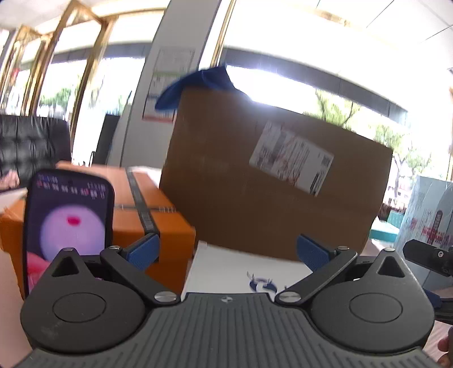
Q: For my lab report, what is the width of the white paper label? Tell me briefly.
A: My estimate is 83 mm.
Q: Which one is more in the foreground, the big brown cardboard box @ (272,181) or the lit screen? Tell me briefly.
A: Looks like the lit screen.
